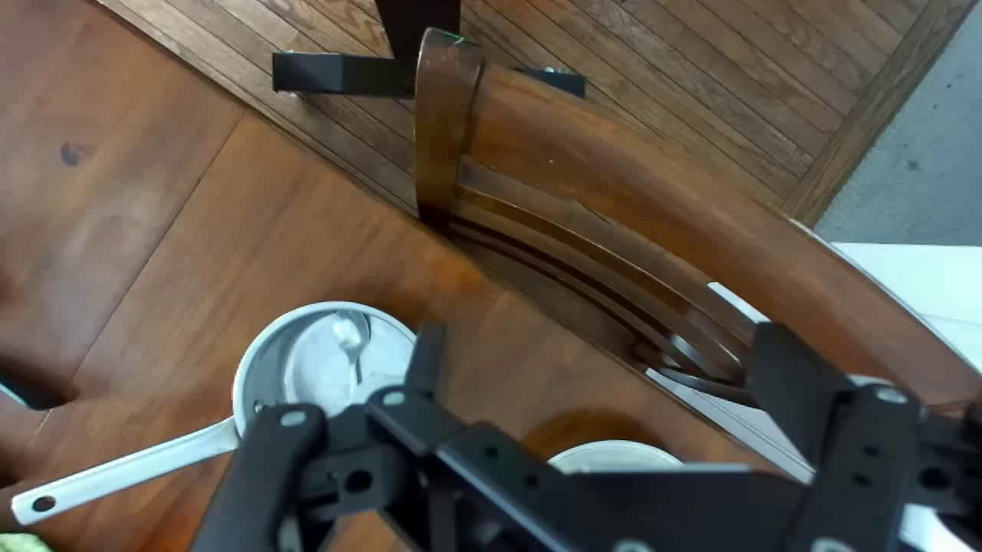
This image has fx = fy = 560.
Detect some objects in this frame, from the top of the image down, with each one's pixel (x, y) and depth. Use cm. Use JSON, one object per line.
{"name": "metal spoon", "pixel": [351, 330], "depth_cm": 48.8}
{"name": "white saucepan", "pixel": [296, 358], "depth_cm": 49.7}

